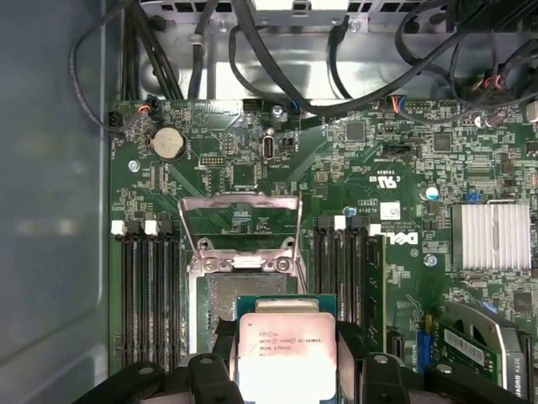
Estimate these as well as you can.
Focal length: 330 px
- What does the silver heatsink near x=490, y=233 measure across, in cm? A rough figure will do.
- 5 centimetres
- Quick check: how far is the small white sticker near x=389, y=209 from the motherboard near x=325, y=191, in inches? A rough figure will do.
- 2 inches
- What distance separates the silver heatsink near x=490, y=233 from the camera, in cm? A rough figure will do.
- 21 centimetres
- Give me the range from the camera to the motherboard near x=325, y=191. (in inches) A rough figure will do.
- 9 inches
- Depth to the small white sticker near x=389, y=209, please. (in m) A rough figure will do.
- 0.22 metres
